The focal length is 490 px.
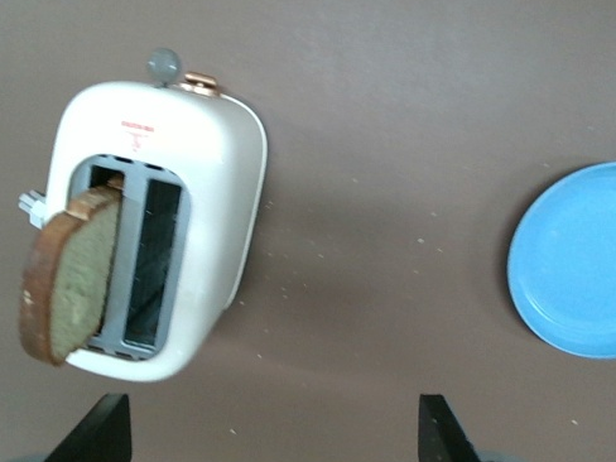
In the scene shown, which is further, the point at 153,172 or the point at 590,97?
the point at 590,97

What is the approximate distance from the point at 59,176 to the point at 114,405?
0.247 m

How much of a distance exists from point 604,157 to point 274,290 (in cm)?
35.6

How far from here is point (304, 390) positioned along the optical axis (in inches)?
21.58

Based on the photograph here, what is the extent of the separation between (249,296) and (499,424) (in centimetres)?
31.1

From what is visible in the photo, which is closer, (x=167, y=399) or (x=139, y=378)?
(x=139, y=378)

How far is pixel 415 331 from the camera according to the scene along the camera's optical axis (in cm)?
52.4

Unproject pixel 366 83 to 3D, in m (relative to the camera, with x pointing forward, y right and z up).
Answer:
(0.470, 0.057, 0.143)

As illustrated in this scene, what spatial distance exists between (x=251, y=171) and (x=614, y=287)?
1.252 ft

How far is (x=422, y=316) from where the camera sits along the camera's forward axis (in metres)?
0.520

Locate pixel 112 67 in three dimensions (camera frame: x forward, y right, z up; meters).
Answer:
(0.480, -0.194, 0.163)

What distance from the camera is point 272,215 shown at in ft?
1.657

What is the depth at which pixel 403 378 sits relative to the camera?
53.7 cm

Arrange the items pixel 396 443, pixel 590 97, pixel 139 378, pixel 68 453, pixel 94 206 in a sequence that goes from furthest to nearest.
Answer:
1. pixel 396 443
2. pixel 590 97
3. pixel 139 378
4. pixel 94 206
5. pixel 68 453

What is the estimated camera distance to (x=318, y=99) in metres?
0.476

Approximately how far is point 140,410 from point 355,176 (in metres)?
0.365

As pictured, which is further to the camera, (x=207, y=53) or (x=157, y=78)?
(x=207, y=53)

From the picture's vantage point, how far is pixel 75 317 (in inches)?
12.47

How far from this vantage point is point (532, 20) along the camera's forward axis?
0.449 m

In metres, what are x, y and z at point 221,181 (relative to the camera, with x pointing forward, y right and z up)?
(0.338, -0.060, 0.035)

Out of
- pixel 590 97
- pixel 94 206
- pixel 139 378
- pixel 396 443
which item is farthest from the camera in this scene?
pixel 396 443

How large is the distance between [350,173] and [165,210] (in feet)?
0.666

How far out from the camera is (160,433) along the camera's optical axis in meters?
0.572
